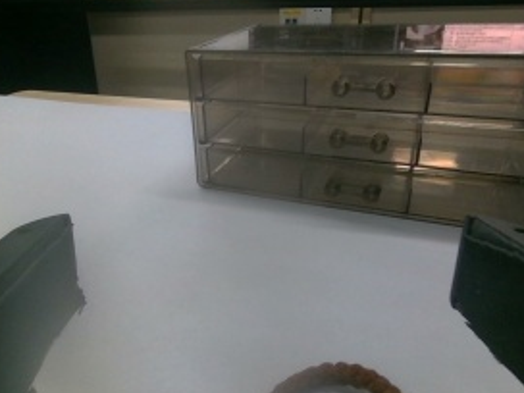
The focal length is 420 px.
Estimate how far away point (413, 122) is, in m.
0.245
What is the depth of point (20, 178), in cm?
36.3
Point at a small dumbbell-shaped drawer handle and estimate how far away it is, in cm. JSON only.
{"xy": [382, 87], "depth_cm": 23.7}
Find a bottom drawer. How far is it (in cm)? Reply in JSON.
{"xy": [419, 193], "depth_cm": 26.2}
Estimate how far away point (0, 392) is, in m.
0.062
